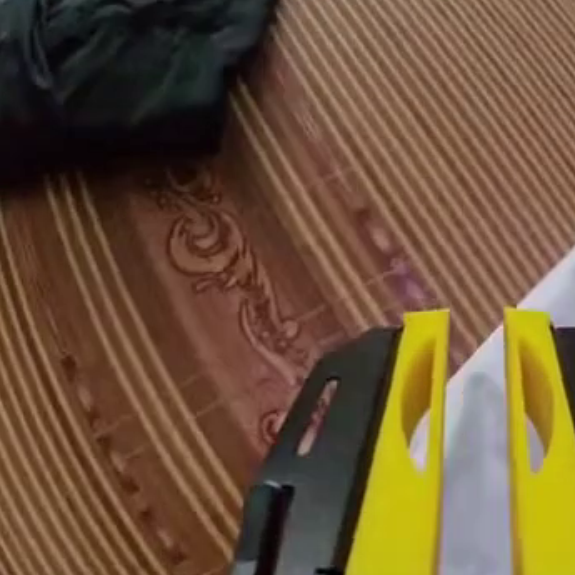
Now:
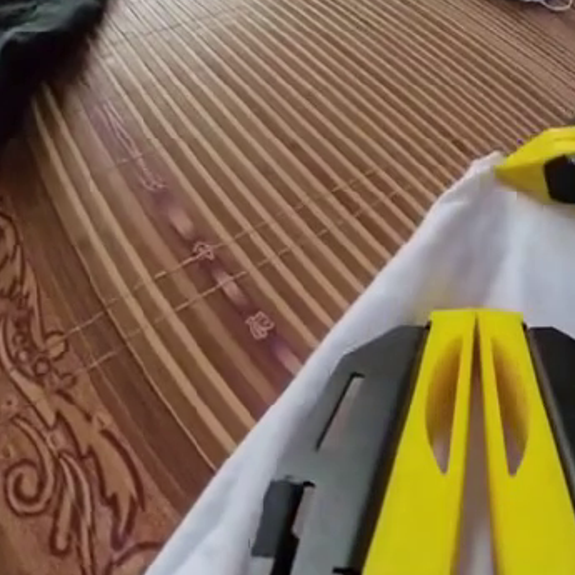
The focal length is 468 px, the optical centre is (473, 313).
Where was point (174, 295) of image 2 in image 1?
[380, 300]
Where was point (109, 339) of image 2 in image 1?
[332, 325]
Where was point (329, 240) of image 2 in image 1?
[483, 269]
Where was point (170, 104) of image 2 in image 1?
[358, 117]
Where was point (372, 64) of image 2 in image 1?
[523, 91]
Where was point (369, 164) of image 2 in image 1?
[515, 203]
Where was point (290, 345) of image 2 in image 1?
[454, 347]
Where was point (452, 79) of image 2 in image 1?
out of view
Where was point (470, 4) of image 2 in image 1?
out of view
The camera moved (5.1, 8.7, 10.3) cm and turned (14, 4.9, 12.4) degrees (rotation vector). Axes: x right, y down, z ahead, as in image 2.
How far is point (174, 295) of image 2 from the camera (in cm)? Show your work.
Same point in image 1: (380, 300)
Lens distortion: too large to triangulate
Depth by eye ≈ 17.9 cm
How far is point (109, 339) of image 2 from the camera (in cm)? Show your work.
Same point in image 1: (332, 325)
Lens distortion: too large to triangulate
Depth by eye ≈ 15.9 cm
